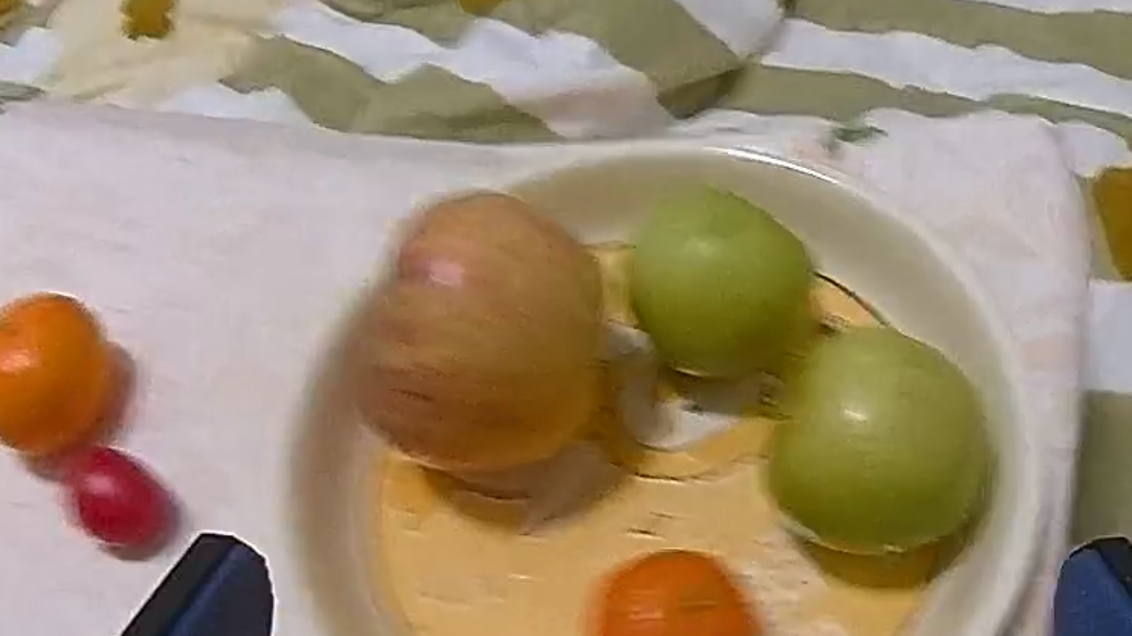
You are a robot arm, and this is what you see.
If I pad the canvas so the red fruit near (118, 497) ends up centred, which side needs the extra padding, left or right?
left
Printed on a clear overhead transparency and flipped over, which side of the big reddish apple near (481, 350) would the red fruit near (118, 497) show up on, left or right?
right
